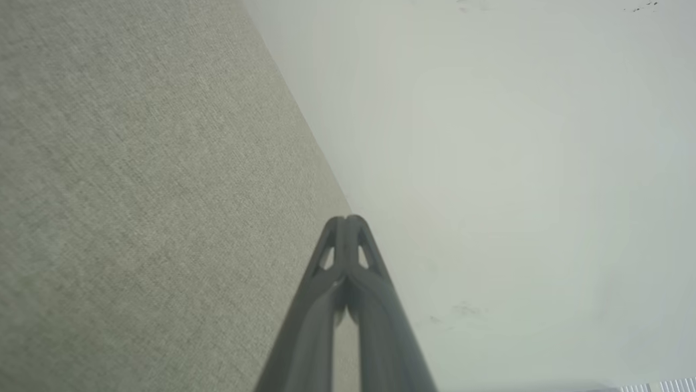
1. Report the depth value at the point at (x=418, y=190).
about 69 cm
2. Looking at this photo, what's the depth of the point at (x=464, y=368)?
about 102 cm
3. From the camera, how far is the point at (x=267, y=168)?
about 29 cm
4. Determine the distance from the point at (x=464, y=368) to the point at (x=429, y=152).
about 78 cm
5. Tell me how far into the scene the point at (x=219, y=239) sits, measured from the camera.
about 21 cm
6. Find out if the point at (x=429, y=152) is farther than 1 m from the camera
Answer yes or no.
no
